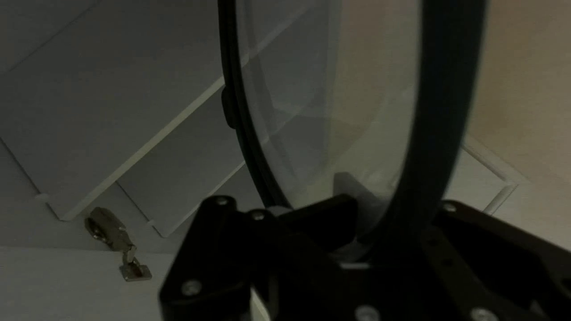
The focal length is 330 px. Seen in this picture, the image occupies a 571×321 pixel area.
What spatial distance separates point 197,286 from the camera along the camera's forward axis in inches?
3.37

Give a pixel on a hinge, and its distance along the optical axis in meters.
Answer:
[112, 229], 0.400 meters

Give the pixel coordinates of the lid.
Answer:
[329, 102]

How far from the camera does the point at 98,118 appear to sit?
0.401 meters

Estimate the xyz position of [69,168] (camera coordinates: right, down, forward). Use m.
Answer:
(-0.254, 0.009, 0.382)

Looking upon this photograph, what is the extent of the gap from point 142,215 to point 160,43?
315 mm

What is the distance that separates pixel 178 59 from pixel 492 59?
2.451ft

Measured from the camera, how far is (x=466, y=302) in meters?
0.072

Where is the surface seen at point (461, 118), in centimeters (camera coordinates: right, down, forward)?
(4.1, -1.0, 7.8)

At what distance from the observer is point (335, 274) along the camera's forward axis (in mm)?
82

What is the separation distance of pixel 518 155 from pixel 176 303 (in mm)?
1076

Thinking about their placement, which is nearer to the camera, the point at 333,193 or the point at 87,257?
the point at 333,193

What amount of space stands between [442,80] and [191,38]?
1.358ft

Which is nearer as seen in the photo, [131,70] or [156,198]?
[131,70]

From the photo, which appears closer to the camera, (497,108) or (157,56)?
(157,56)

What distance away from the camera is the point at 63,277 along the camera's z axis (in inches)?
11.33

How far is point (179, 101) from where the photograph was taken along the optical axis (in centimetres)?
40.2

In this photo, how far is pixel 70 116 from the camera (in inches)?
15.89

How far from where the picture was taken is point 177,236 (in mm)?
642
